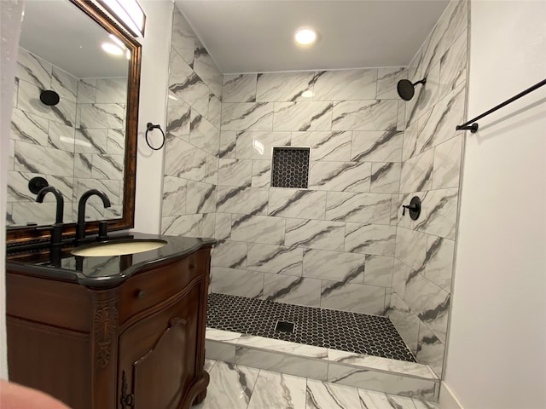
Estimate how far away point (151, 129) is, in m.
1.363
